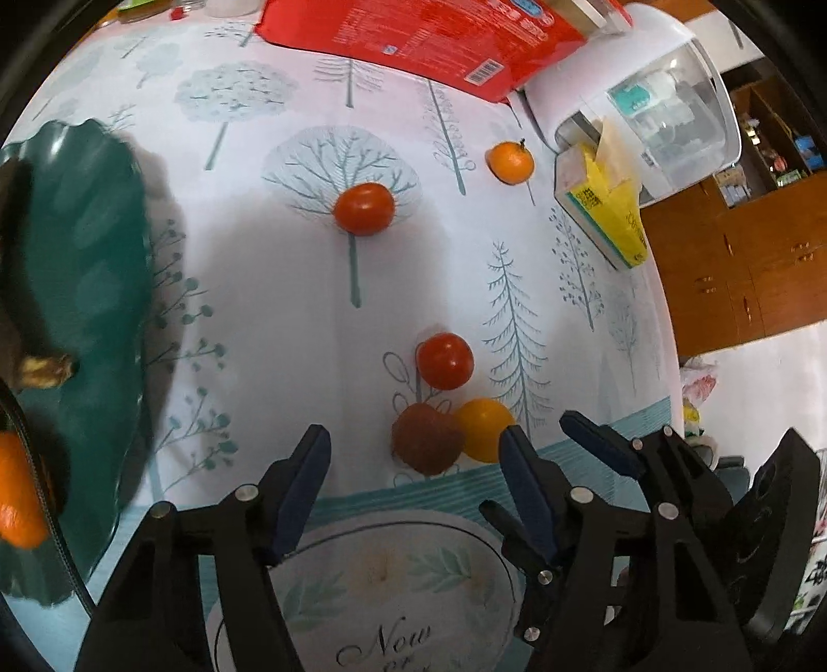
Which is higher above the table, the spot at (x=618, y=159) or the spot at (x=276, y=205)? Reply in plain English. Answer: The spot at (x=618, y=159) is higher.
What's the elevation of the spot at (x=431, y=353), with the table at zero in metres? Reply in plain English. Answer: Its height is 0.017 m.
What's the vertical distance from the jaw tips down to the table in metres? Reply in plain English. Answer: The drop is 0.020 m.
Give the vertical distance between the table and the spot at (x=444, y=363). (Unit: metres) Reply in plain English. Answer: Its height is 0.020 m.
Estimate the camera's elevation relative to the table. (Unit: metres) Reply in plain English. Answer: The camera is at 0.138 m.
